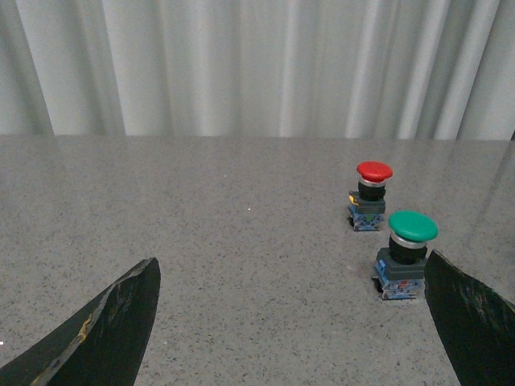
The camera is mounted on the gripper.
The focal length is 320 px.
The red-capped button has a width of 4 cm.
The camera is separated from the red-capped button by 35 cm.
